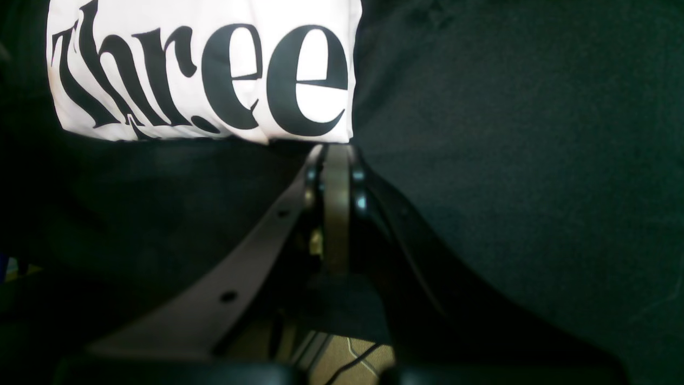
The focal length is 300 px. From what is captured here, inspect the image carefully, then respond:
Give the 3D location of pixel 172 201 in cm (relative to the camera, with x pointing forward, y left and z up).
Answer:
(23.9, 13.7, -0.8)

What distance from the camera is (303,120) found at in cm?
16.6

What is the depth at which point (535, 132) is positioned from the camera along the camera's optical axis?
15.1cm

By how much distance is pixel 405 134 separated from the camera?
6.71 inches

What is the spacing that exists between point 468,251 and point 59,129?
35.3 centimetres

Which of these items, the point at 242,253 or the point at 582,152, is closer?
the point at 242,253

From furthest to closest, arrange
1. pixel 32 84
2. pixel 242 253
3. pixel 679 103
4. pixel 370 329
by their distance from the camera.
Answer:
pixel 32 84 > pixel 370 329 > pixel 679 103 > pixel 242 253

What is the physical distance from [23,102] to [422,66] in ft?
1.196

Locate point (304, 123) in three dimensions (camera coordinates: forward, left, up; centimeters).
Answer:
(16.7, 2.1, 3.9)

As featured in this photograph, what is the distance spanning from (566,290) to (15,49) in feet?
1.541

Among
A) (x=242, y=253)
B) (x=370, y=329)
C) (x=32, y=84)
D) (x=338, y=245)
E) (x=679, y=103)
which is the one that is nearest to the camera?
(x=242, y=253)

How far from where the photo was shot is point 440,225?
6.85 inches

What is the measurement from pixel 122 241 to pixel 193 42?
0.656ft

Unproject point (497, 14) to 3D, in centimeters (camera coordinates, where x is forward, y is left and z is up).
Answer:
(14.6, -7.8, 8.9)

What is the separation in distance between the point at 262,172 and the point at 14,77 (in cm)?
27.6

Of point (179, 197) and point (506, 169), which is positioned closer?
point (506, 169)

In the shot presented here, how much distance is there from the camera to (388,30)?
6.42 inches

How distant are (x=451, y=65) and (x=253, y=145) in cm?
13.3

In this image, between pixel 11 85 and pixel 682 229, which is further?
pixel 11 85

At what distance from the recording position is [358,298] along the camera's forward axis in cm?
19.0

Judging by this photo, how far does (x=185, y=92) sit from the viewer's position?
17.8 cm

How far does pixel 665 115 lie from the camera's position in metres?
0.134

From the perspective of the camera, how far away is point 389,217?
81 mm
